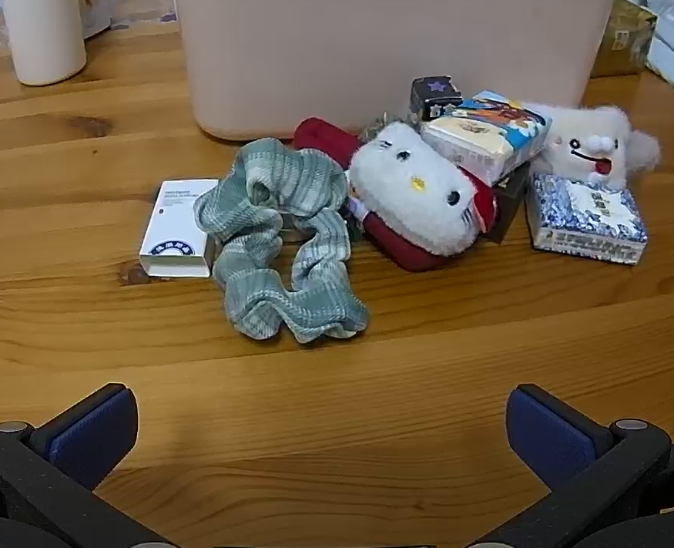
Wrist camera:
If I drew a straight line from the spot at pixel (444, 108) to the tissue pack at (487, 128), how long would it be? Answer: 4.4cm.
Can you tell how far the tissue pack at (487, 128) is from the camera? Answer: 27.8cm.
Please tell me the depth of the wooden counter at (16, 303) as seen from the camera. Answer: 24.9cm.
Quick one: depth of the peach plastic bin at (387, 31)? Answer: 29.8cm.
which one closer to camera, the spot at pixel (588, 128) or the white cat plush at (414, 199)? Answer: The white cat plush at (414, 199).
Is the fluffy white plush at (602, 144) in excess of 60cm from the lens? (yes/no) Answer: No.
